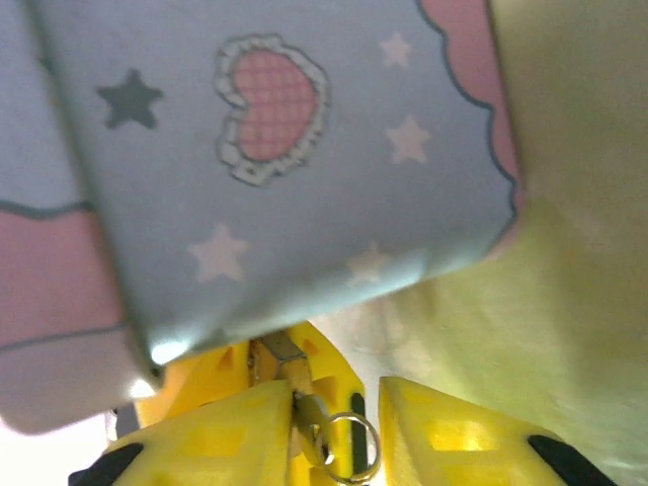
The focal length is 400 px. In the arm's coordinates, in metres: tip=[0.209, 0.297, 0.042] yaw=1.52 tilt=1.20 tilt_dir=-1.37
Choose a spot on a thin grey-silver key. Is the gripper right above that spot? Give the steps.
Thin grey-silver key: pixel (304, 410)
Where the gripper would land: (443, 354)
Gap right in the picture ≈ 0.001 m
Gap up in the picture ≈ 0.000 m
Picture right, in the arm's axes = (cos(yaw), sin(yaw)) = (cos(1.52), sin(1.52)) = (0.051, 0.999)
Picture up, in the arm's axes = (-sin(yaw), cos(yaw)) = (-0.999, 0.051)
Move = gap right × picture right + gap up × picture up = 0.001 × (0.051, 0.999) + 0.000 × (-0.999, 0.051) = (0.000, 0.001) m
Target = tip + move = (0.209, 0.297) + (0.000, 0.001) = (0.209, 0.298) m
Length of the move = √(0.000² + 0.001²) = 0.001 m
Lined up (within 0.02 m)? 0.001 < 0.02, so yes
